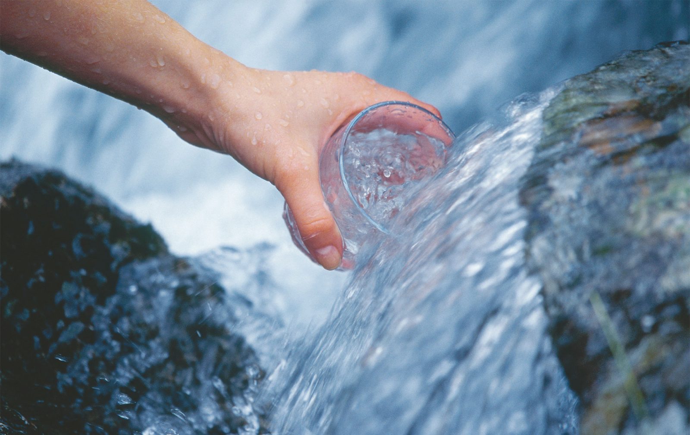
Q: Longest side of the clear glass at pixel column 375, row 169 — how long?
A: Approx. 9.8 cm.
